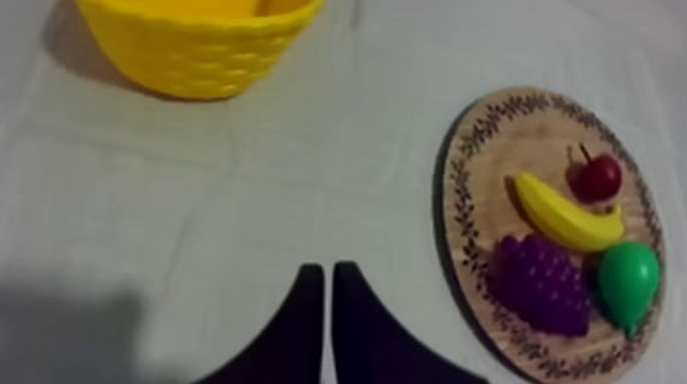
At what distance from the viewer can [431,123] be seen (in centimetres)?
45.9

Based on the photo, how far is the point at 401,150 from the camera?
0.436m

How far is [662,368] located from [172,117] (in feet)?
1.919

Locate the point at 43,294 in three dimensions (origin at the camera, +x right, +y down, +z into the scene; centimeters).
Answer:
(-21.9, 7.6, 29.3)

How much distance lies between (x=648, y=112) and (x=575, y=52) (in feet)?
0.491

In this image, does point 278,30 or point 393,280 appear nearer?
point 278,30

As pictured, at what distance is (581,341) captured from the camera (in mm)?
407

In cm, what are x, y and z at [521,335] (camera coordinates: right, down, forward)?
(15.8, 12.6, 38.7)

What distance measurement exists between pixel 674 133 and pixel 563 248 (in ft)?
1.163

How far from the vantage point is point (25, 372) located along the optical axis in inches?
10.46

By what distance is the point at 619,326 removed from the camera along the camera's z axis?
1.404 ft

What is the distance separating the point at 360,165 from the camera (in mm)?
417

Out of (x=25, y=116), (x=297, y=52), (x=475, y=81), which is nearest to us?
(x=25, y=116)

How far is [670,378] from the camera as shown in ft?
1.419

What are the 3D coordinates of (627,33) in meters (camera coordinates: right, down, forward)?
(0.476, -0.262, 0.660)

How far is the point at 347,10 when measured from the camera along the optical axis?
49.1 cm

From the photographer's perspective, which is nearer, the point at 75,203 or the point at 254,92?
the point at 75,203

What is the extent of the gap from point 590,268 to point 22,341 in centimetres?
52.1

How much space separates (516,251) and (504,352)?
87mm

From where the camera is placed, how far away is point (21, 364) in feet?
0.875

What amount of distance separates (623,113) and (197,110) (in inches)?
21.50

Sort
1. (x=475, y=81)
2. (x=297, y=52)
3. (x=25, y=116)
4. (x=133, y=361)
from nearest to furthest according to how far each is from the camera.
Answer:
(x=133, y=361)
(x=25, y=116)
(x=297, y=52)
(x=475, y=81)

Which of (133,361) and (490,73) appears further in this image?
(490,73)
